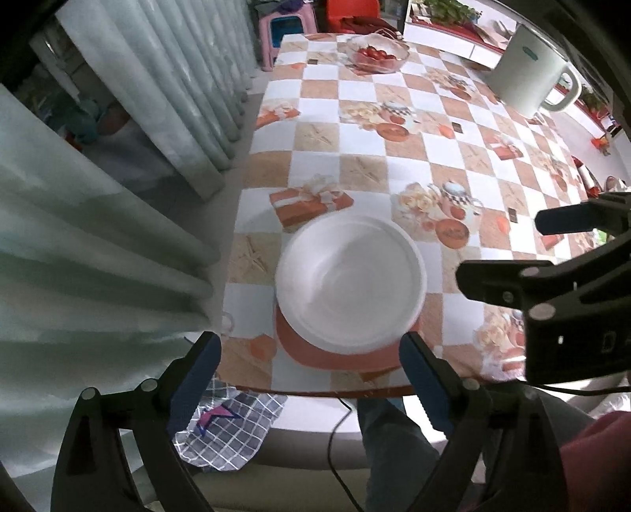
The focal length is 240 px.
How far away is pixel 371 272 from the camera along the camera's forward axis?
231mm

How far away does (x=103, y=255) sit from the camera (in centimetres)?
33.5

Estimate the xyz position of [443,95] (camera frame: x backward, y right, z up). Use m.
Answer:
(-0.308, 0.243, 0.314)

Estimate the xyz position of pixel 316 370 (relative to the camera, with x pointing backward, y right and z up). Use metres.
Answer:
(-0.232, 0.006, -0.106)

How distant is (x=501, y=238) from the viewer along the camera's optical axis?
0.821ft

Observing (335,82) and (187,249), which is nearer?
(335,82)

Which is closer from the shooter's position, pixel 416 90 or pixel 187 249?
pixel 416 90

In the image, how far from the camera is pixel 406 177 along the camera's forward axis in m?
0.28

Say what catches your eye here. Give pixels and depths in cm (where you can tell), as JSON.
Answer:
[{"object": "white bowl", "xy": [350, 282], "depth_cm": 23.3}, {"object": "bench", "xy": [287, 23]}, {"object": "terracotta plate", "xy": [338, 359]}]

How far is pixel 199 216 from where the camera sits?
0.87 m

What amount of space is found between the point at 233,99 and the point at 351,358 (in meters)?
1.08

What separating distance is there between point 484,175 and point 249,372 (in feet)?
1.33

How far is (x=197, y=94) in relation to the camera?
21.43 inches

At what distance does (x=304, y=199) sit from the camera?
273 millimetres

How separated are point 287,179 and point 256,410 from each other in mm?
639

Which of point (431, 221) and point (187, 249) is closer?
point (431, 221)

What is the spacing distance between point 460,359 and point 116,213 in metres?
0.62

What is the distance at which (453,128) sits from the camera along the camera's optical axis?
0.29 meters
